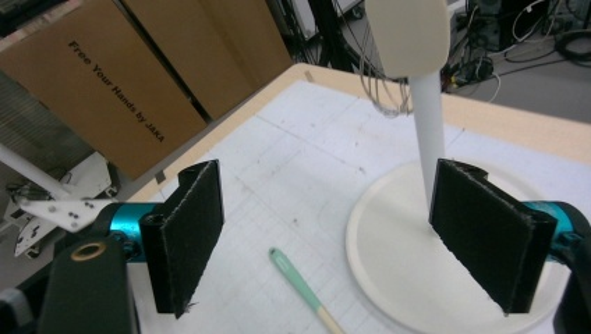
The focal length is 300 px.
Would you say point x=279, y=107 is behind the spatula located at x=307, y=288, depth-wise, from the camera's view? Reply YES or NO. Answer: YES
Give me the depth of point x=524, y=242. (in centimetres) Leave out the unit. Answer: 6.4
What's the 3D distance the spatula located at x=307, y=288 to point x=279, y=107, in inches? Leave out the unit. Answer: 15.8
